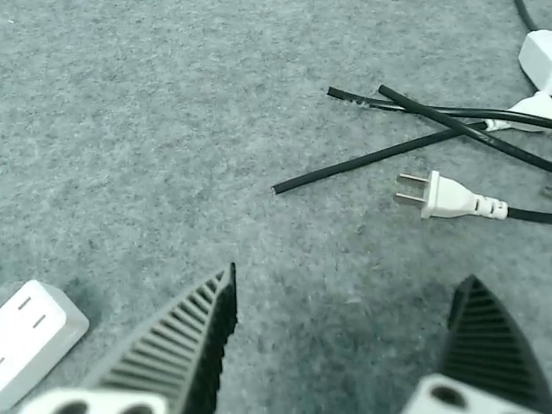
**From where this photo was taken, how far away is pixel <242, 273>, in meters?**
Estimated at 0.195 m.

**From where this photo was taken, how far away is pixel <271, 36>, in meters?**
Estimated at 0.294 m.

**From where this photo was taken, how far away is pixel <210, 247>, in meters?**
Estimated at 0.204 m.

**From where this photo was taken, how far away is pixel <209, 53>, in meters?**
Estimated at 0.286 m.

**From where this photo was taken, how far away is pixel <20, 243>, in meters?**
Estimated at 0.213 m.

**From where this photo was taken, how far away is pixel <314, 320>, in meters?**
Estimated at 0.181 m.

